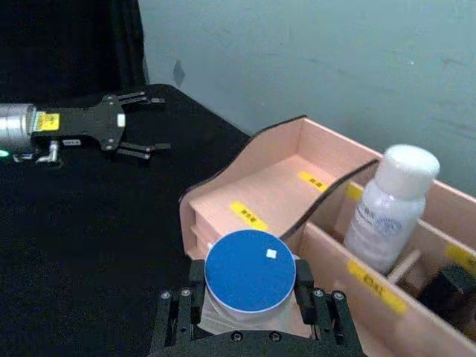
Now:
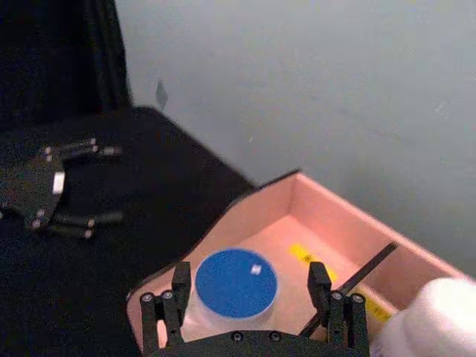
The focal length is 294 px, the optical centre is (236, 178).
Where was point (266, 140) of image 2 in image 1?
[276, 104]
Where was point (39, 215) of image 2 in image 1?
[110, 142]
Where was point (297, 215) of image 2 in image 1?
[304, 154]
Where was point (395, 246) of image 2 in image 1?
[378, 160]
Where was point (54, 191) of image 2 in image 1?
[119, 126]
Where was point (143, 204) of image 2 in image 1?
[172, 159]
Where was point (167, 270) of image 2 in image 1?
[209, 181]
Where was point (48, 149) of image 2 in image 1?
[110, 97]
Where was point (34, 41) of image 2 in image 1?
[65, 26]
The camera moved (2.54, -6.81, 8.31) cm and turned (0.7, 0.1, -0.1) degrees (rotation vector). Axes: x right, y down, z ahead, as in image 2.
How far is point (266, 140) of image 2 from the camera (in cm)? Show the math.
In image 1: (276, 104)
Lens distortion: small
Corrected for the turn = (276, 104) rotated by (-0.7, -0.1, 0.1) degrees = (275, 108)
Parallax in y = 108 - 140 = -32 px
Pixels from centre = 108 - 178 = -70 px
Depth = (focal length × move down - pixels from centre × move ahead) / parallax = (294 × (-6.81) - (-70) × 8.31) / (-32) = (-2002.14 - (-581.7)) / (-32) = -1420.44 / (-32) = 44.4 cm
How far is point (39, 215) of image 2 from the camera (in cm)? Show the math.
In image 1: (110, 142)
Lens distortion: small
Corrected for the turn = (110, 142) rotated by (-0.7, -0.1, 0.1) degrees = (110, 145)
Parallax in x = 110 - 39 = 71 px
Pixels from centre = 110 - 236 = -126 px
Depth = (focal length × move right - pixels from centre × move ahead) / parallax = (294 × 2.54 - (-126) × 8.31) / 71 = (746.76 - (-1047.06)) / 71 = 1793.82 / 71 = 25.3 cm
